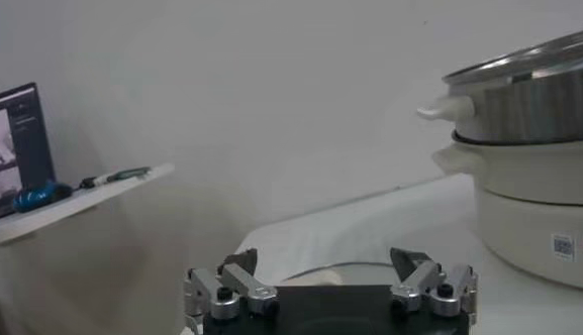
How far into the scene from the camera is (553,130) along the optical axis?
0.260m

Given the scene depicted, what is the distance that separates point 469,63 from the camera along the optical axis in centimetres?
65.2

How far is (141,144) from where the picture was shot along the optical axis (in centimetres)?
80.9

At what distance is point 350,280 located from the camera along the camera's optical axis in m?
0.429

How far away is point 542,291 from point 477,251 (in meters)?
0.099

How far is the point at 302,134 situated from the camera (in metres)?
0.742

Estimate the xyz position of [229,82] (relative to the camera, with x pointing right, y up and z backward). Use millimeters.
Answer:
(-135, 187, -743)

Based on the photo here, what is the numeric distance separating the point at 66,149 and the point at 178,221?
0.329 metres

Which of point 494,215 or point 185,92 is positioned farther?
point 185,92

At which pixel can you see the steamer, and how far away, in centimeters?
(547, 181), 27.9 centimeters

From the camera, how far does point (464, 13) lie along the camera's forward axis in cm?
63.3

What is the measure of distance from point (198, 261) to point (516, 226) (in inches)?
28.72

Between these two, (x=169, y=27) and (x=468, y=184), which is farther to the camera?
(x=169, y=27)

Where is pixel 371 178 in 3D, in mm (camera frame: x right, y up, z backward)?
(179, -24, -736)

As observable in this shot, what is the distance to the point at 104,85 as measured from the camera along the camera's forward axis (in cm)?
79.4

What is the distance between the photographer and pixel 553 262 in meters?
0.296

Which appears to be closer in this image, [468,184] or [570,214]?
[570,214]

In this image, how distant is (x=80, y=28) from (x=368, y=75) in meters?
0.653
